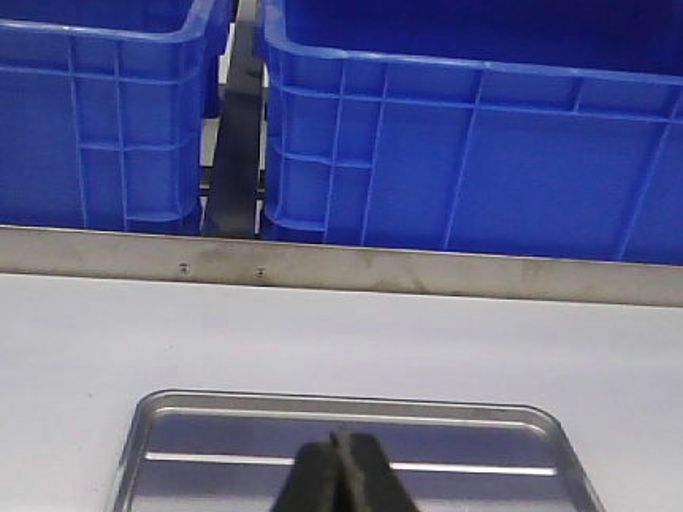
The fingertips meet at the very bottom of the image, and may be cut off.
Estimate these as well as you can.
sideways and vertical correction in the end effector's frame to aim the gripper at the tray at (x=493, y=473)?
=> right 0.084 metres, then down 0.166 metres
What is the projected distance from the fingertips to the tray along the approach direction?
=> 0.253 metres
